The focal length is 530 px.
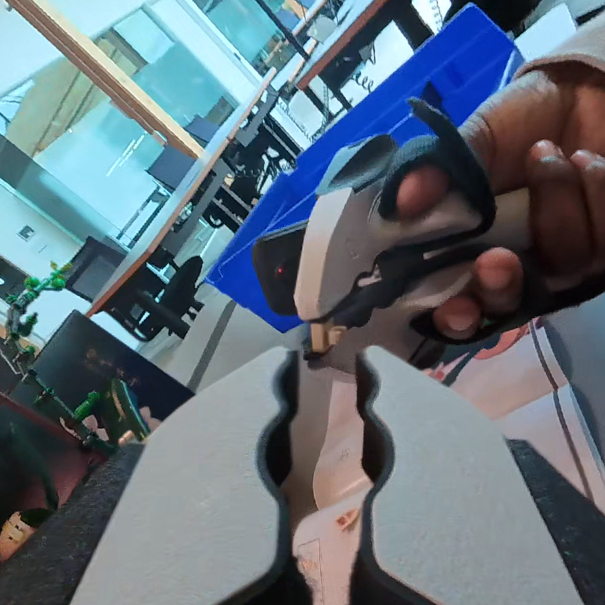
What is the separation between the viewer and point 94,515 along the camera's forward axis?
7.8 centimetres

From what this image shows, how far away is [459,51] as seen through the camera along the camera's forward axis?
0.527 metres

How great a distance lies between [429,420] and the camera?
3.80 inches

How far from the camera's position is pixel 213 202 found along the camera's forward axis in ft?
11.766

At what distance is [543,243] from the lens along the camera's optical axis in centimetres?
18.9

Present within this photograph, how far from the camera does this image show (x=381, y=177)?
0.189 metres

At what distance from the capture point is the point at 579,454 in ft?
0.719

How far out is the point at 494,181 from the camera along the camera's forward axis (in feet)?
0.686

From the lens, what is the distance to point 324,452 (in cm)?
37.4

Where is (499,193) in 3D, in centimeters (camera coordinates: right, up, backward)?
(7.7, 4.0, -20.9)

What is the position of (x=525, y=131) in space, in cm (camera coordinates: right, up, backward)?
(9.0, 6.5, -22.0)
